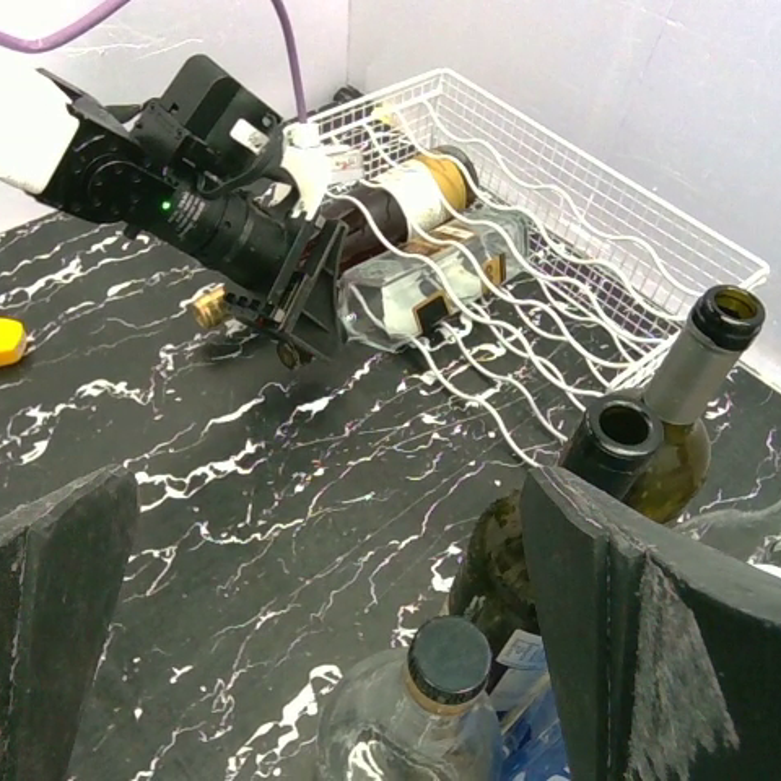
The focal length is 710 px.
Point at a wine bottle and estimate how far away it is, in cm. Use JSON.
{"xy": [723, 326], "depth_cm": 29.9}
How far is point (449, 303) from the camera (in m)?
0.65
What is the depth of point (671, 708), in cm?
8.3
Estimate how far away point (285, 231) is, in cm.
52.8
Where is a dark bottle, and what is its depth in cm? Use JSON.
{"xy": [612, 446], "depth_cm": 25.5}
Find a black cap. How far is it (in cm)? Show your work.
Position in the image: (449, 651)
Endpoints: (449, 617), (449, 703)
Apparent size = 703 - 617 = 86 px
Actual size ~ 2.8 cm
Distance from the camera = focal length * actual size / apparent size = 710 * 2.8 / 86 = 23.1 cm
